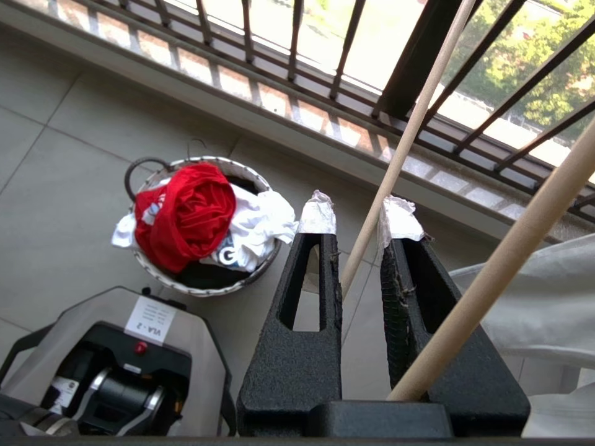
Question: What's the depth of the spot at (284, 162) in this frame? In centimeters, please.
Answer: That's 138.4 cm.

Question: What is the distance between the spot at (518, 82) and the spot at (336, 59), measured point to point? In centimeters, please.
Answer: Somewhere around 45.0 cm.

Question: Camera-to-spot at (323, 181) range? In centimeters, please.
Answer: Looks like 138.1 cm.

Question: Camera distance of the spot at (62, 119)? In centimeters, please.
Answer: 137.3 cm.

Question: What's the distance to the spot at (518, 82) from the camera position? In centimeters, please.
Answer: Close to 82.1 cm.

